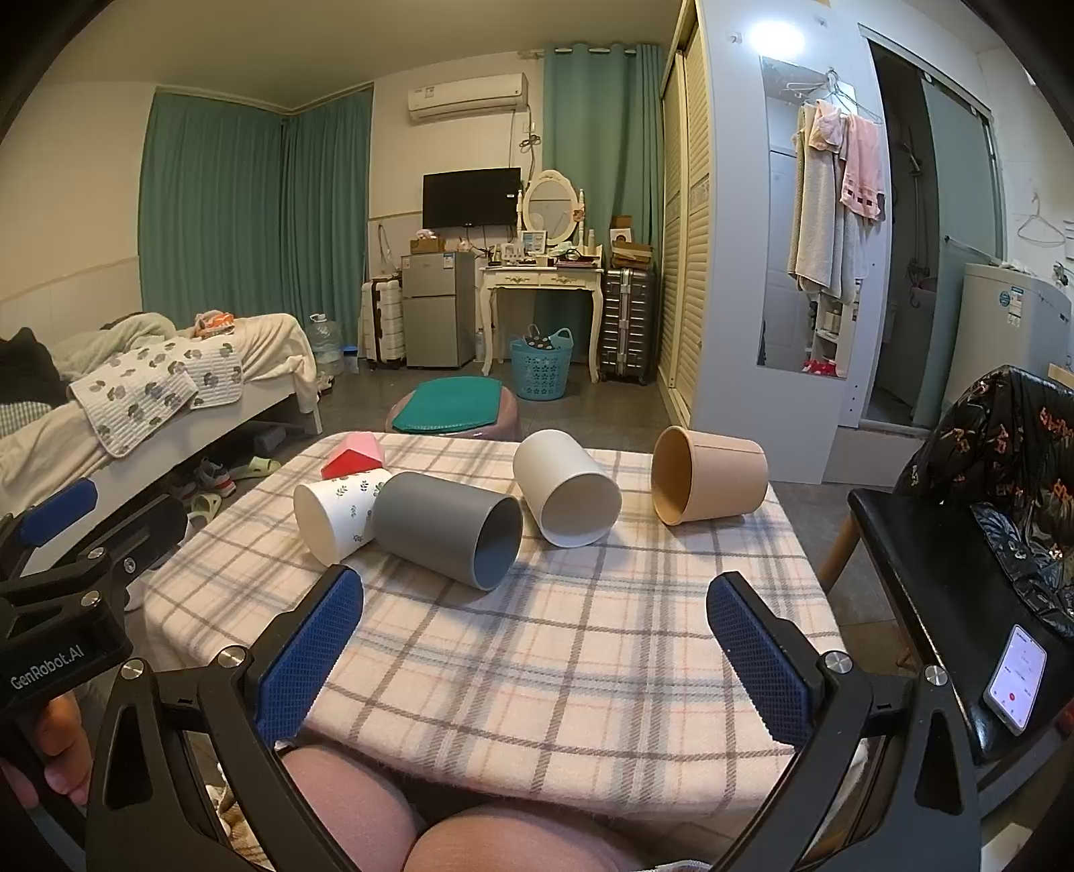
Prompt: Putting the grey cup at (460, 531) into the spot the tan cup at (703, 473) currently occupies means moving it which way in the image, right or left?
Response: Right.

Prompt: Tap the grey cup at (460, 531) on its side farthest from the tan cup at (703, 473). Does it scoot left or right as the camera sees it?
Response: Right.

